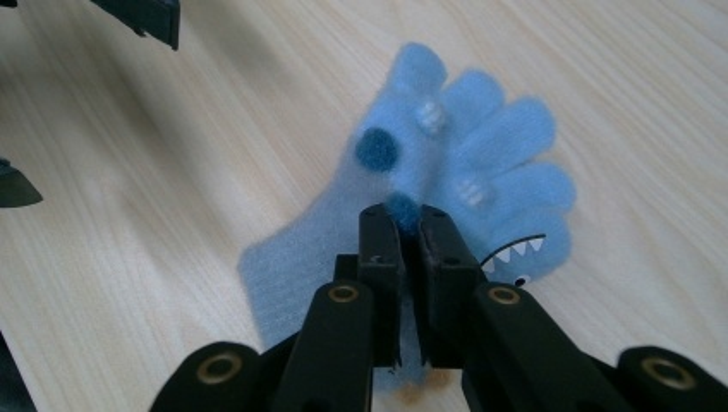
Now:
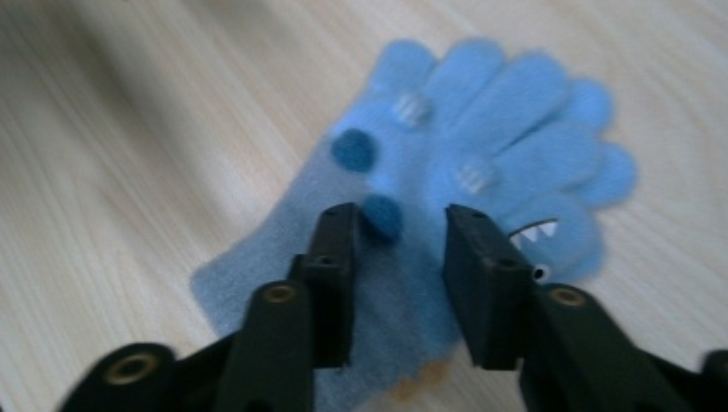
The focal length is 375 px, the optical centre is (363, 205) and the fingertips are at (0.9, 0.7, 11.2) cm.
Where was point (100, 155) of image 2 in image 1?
[126, 168]
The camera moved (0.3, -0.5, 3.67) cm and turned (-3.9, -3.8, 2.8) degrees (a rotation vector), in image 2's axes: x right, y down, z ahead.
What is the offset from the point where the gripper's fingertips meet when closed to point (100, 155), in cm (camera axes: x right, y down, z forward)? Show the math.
Same point in image 1: (126, 168)
Lens distortion: small
Without the rotation = (126, 168) rotated by (3.9, 3.8, -2.8) degrees = (156, 155)
Shift in x = 156 − 100 = 56 px
Pixels from centre = 156 − 363 = -207 px
Depth = (focal length × move right − pixels from centre × move ahead) ÷ shift = (375 × 0.3 − (-207) × 3.67) ÷ 56 = (112.5 − (-759.69)) ÷ 56 = 872.19 ÷ 56 = 15.6 cm
Right of the camera ≈ -11.1 cm
Down from the camera ≈ -2.1 cm
Offset = (right, down, depth) − fingertips = (-11.1, -2.1, 15.6) − (0.9, 0.7, 11.2) = (-12.0, -2.8, 4.4) cm
Between the fingers? no
